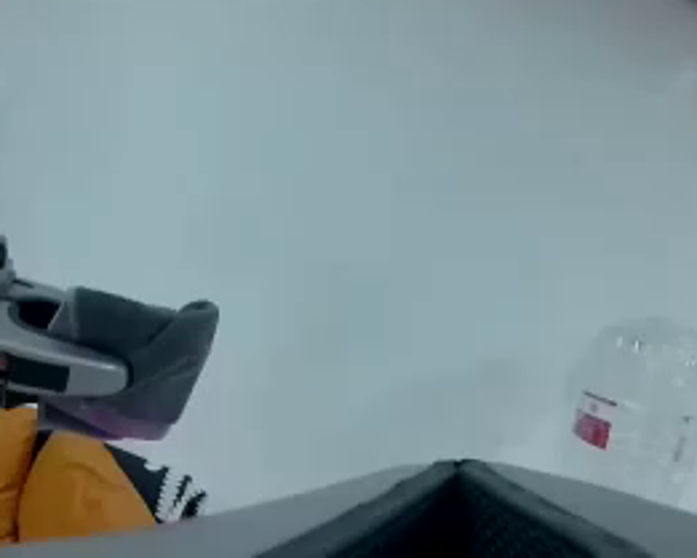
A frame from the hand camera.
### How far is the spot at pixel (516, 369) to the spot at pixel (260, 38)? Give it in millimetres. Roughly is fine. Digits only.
1174

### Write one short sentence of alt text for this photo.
A pale surface seen from a gripper's camera, with a grey cloth-like item and orange object at left and a clear container with a red-and-white label at right.

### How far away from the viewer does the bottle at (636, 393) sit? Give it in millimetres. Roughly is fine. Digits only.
610

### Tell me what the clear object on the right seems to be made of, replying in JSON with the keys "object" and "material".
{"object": "clear object on the right", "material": "transparent plastic"}

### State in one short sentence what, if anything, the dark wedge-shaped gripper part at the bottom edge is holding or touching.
The dark wedge-shaped part at the bottom doesn't appear to be holding anything.

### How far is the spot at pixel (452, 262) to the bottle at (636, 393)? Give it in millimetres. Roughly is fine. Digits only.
554

